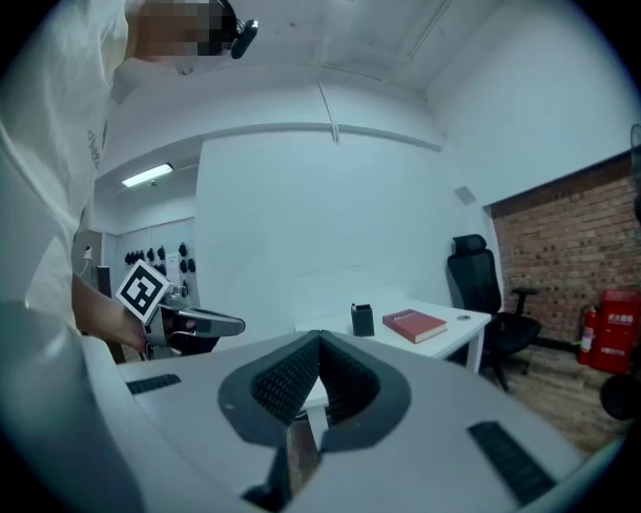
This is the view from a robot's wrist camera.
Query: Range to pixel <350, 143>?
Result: It's 1.082 m away.
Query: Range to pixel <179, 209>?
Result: It's 2.278 m away.
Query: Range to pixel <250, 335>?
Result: It's 0.843 m away.
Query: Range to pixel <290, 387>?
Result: It's 0.075 m away.
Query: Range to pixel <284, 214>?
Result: It's 0.941 m away.
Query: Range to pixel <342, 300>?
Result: It's 0.957 m away.
